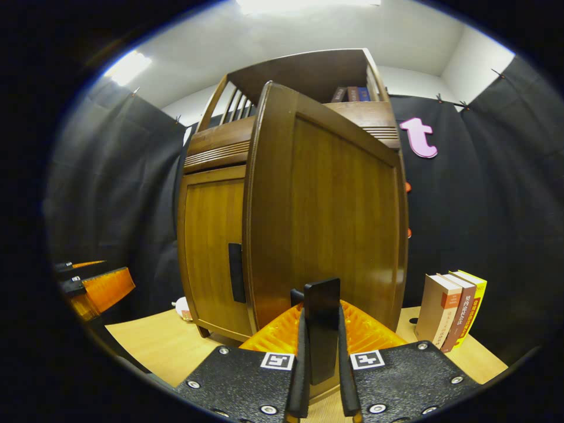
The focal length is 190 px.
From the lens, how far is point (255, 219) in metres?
0.151

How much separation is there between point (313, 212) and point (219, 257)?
308 millimetres

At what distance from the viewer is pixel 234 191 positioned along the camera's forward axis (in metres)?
0.411

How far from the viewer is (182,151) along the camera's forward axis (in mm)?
1343

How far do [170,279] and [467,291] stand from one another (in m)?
1.570

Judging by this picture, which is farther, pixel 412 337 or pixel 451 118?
pixel 451 118

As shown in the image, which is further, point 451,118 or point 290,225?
point 451,118

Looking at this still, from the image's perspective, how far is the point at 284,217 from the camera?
17.0 centimetres

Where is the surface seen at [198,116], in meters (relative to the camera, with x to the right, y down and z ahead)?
(-0.886, -1.052, 1.531)

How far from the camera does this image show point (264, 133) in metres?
0.160

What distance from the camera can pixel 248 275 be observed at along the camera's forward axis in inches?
5.72

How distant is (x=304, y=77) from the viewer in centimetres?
66.2

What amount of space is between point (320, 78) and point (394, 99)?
0.631 m

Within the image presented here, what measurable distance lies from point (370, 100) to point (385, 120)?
0.409m

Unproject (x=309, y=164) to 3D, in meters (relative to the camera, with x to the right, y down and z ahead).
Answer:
(0.027, -0.056, 0.190)

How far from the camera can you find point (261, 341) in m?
0.086

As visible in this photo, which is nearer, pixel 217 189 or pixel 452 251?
pixel 217 189

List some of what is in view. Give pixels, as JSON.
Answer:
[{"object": "wooden table", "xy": [148, 346]}]
